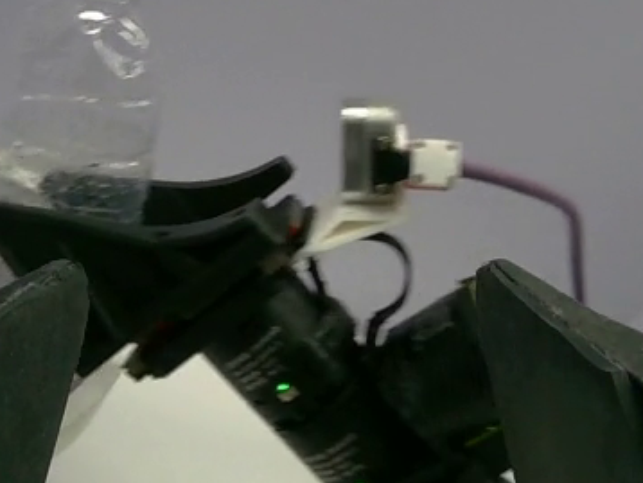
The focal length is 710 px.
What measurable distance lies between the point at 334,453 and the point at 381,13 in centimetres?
54.1

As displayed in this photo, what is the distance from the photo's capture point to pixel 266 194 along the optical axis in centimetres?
33.3

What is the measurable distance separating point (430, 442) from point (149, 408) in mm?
506

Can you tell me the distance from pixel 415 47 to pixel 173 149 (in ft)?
0.969

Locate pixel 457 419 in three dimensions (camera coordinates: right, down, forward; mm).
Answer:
(53, 69, 283)

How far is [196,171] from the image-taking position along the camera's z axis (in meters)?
0.821

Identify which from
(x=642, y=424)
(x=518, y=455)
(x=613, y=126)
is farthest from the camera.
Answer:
(x=613, y=126)

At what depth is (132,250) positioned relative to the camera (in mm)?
263

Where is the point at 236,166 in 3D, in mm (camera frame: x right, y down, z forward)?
(-101, -90, 824)

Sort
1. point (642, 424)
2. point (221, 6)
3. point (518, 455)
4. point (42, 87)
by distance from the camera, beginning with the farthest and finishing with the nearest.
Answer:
point (221, 6)
point (42, 87)
point (518, 455)
point (642, 424)

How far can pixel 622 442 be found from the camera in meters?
0.084

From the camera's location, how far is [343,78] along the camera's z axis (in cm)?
77.0

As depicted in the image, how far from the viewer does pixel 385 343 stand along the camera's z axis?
1.006 feet

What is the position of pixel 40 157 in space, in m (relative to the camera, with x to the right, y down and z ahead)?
(-0.110, -0.033, 0.270)

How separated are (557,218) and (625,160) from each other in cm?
11.6

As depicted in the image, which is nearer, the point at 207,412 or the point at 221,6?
the point at 221,6

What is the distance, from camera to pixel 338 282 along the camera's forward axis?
0.985 m

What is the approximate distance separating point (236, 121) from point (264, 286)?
0.543m

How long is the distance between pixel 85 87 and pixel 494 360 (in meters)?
0.193

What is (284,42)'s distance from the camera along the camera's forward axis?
0.731 metres

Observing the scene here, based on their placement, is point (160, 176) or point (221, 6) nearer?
point (221, 6)

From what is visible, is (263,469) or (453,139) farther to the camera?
(453,139)

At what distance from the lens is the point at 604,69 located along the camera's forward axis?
81.7 centimetres
